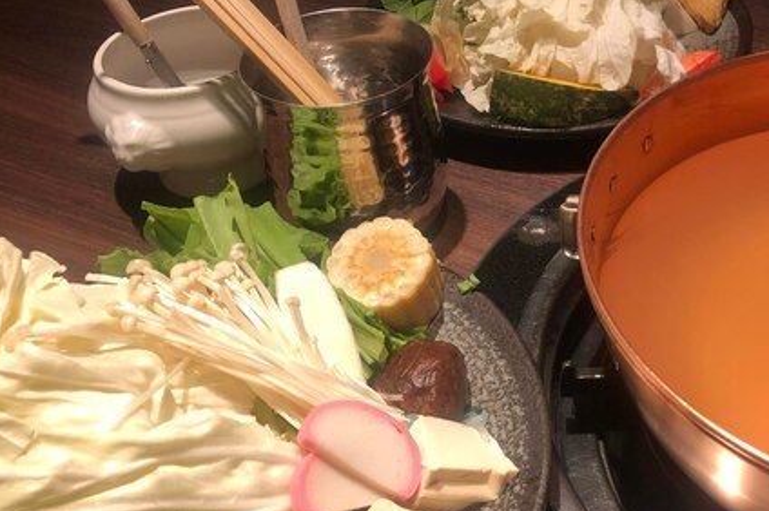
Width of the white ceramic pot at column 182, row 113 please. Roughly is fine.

about 10 centimeters

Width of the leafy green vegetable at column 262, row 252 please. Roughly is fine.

about 7 centimeters

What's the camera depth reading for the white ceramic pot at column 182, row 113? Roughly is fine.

about 55 centimeters

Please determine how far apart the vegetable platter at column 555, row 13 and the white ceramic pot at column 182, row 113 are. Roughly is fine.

about 23 centimeters

